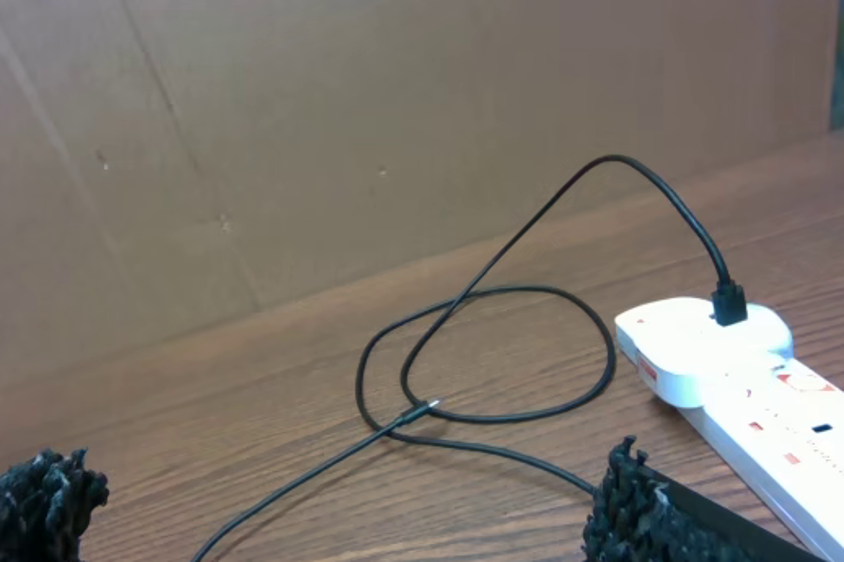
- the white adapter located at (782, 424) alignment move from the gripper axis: right: 8 inches / down: 4 inches
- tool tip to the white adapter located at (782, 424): 10 inches
